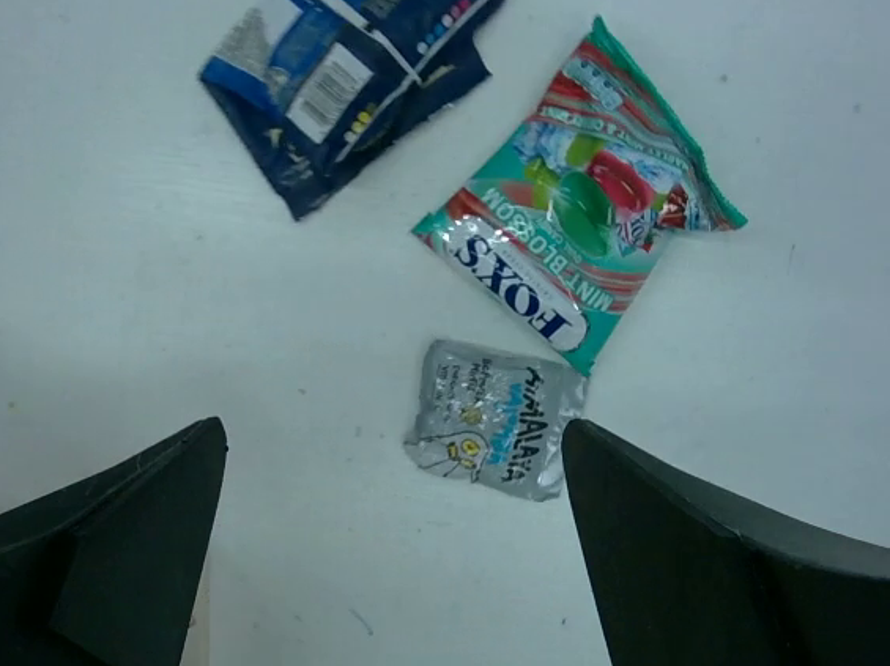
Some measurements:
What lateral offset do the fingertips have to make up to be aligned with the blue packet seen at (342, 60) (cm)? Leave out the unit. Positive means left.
+3.0

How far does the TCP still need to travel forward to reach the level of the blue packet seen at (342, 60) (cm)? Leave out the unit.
26.4

